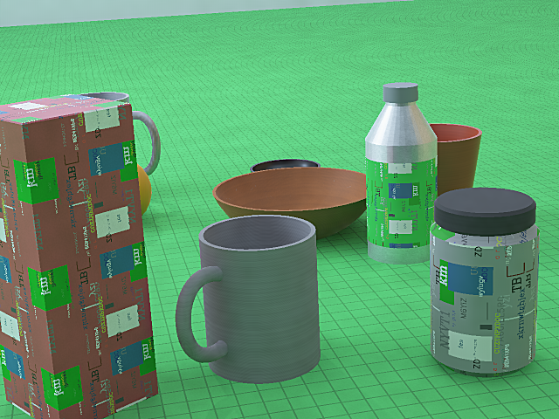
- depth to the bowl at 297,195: 97 cm
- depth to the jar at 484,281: 57 cm
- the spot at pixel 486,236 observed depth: 57 cm
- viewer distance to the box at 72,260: 53 cm
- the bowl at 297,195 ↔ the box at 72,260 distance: 46 cm
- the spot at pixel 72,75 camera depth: 210 cm
